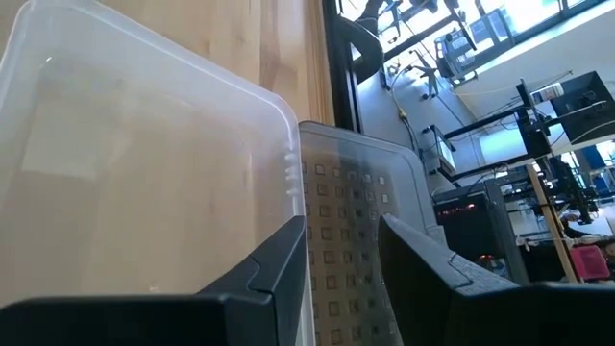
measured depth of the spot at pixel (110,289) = 5 in.
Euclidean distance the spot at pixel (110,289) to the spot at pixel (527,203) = 122 in.
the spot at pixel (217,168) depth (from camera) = 7 in.
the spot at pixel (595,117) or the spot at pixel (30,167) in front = The spot at pixel (30,167).
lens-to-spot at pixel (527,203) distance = 102 in.
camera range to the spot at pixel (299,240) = 3 in.
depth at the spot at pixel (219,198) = 7 in.
